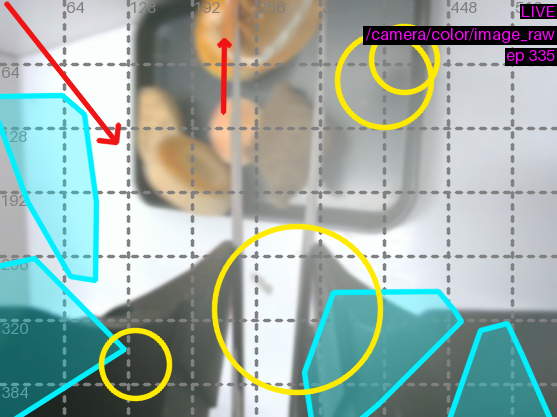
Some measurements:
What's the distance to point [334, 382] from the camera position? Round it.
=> 7 centimetres
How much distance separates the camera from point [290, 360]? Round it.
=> 36 centimetres
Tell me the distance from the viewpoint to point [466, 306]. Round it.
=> 27 centimetres
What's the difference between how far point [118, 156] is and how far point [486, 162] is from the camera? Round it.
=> 23 centimetres
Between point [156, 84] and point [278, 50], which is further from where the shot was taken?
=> point [156, 84]
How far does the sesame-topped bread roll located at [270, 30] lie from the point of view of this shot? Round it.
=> 18 centimetres
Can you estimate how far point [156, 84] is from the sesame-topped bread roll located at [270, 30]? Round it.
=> 31 centimetres
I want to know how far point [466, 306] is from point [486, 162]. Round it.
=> 11 centimetres
